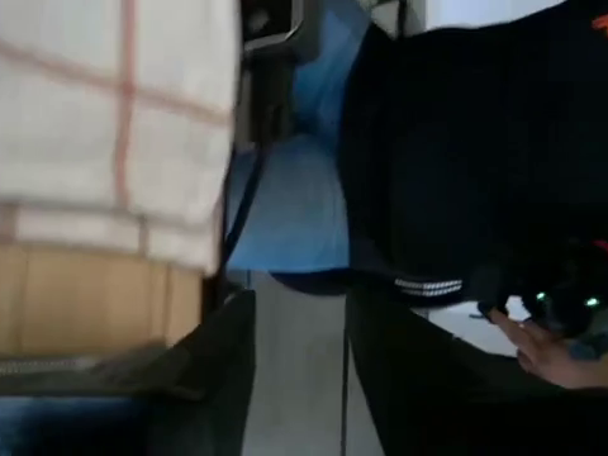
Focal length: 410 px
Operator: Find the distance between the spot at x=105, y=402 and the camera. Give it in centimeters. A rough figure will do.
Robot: Around 3 centimetres.
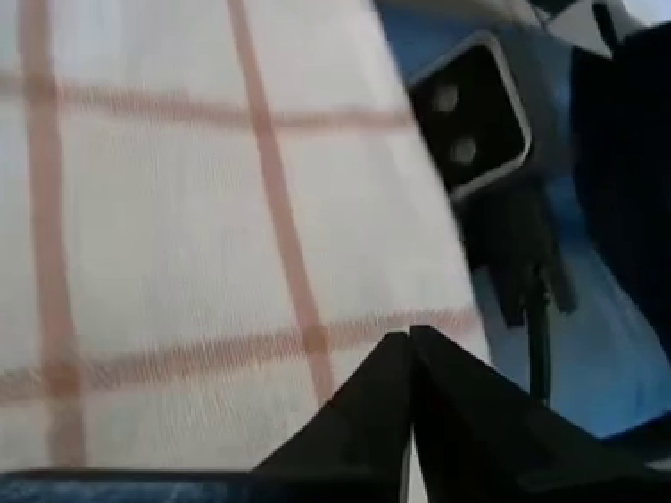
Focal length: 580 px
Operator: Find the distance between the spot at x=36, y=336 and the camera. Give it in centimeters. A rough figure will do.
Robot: Around 11 centimetres.
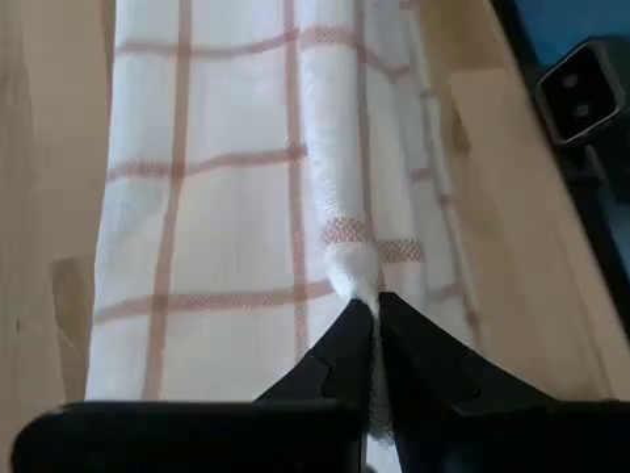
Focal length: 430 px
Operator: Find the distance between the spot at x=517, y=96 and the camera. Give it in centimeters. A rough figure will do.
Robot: Around 26 centimetres.
